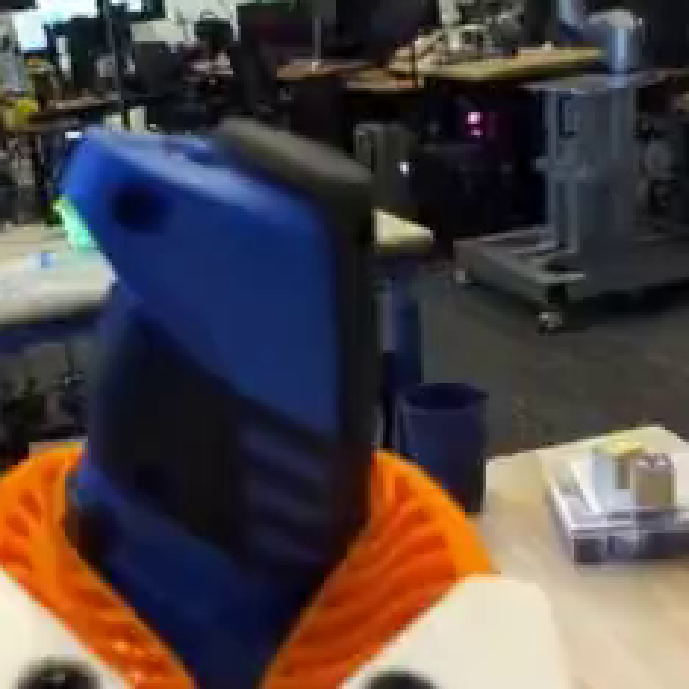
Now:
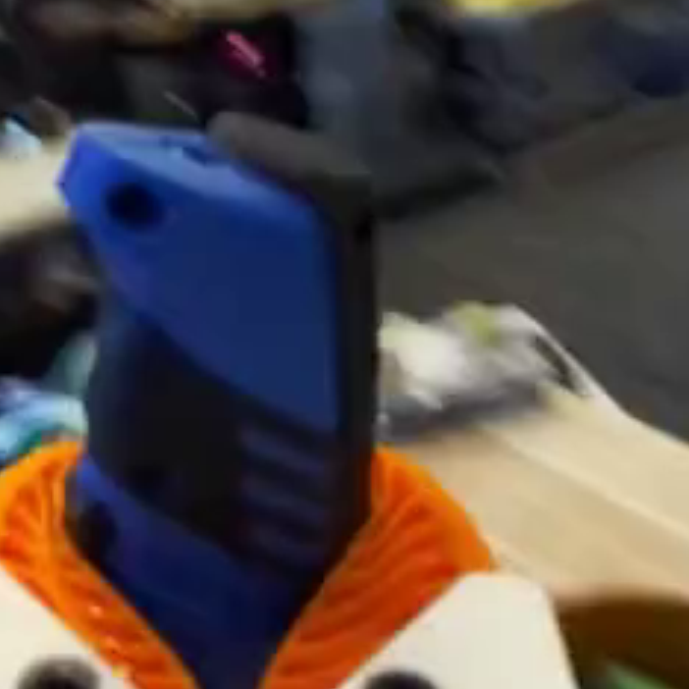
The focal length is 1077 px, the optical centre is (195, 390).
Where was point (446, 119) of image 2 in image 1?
[685, 217]
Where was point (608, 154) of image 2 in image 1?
out of view
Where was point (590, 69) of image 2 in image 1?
out of view
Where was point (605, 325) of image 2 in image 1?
out of view
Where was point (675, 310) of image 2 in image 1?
out of view
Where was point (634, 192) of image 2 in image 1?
out of view
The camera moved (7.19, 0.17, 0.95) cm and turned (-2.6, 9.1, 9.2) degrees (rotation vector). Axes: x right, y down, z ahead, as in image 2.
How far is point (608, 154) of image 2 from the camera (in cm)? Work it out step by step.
Same point in image 1: out of view, so can't triangulate
Estimated depth ~ 437.2 cm
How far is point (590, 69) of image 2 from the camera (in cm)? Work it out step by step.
Same point in image 1: out of view, so can't triangulate
Estimated depth ~ 484.8 cm
